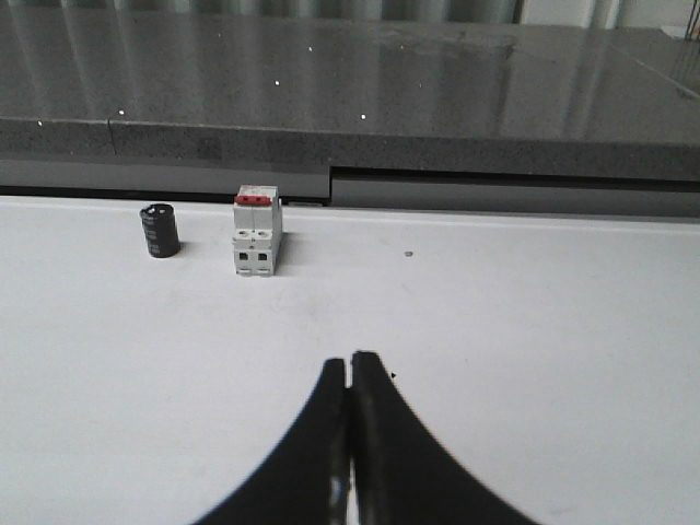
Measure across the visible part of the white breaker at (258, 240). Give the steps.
Physical size ≈ 8.2 cm
Edges: (258, 186), (258, 275)
Apparent size = 275 - 186 = 89 px
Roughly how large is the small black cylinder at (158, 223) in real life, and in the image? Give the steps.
Physical size ≈ 5.2 cm
Edges: (155, 203), (165, 257)
Apparent size = √((165 - 155)² + (257 - 203)²) = 55 px
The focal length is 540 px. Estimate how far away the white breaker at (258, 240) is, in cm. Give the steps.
Depth = focal length · physical size / apparent size = 540 · 8.2 / 89 = 49.8 cm
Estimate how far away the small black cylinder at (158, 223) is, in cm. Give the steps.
Depth = focal length · physical size / apparent size = 540 · 5.2 / 55 = 51.1 cm
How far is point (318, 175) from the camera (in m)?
0.59
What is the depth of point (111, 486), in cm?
32.5
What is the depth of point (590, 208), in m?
0.61
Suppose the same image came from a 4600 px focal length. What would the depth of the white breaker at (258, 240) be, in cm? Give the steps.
Depth = focal length · physical size / apparent size = 4600 · 8.2 / 89 = 423.8 cm
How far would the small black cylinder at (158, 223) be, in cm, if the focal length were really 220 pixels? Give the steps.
Depth = focal length · physical size / apparent size = 220 · 5.2 / 55 = 20.8 cm
